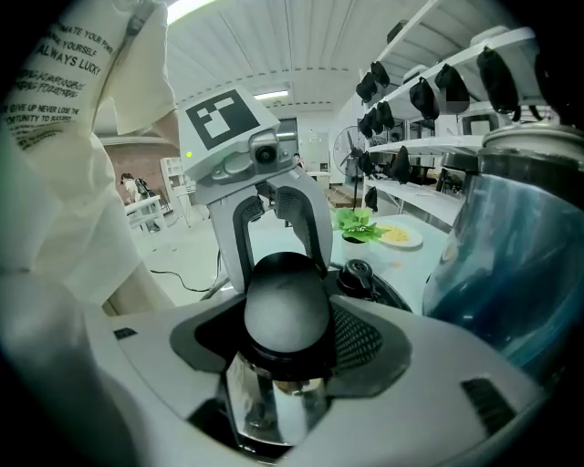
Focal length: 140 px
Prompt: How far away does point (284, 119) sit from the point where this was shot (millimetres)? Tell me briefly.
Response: Seen from the camera, point (284, 119) lies at a depth of 3664 mm.

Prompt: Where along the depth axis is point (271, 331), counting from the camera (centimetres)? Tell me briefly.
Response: Relative to the camera, point (271, 331) sits at a depth of 6.5 cm.

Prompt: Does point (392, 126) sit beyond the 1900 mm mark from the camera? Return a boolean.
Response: false

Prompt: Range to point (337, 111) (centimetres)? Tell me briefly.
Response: In camera coordinates, point (337, 111) has a depth of 326.2 cm.

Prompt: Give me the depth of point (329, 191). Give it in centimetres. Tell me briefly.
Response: Point (329, 191) appears at a camera distance of 386.1 cm.

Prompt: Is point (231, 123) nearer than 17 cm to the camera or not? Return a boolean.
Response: true

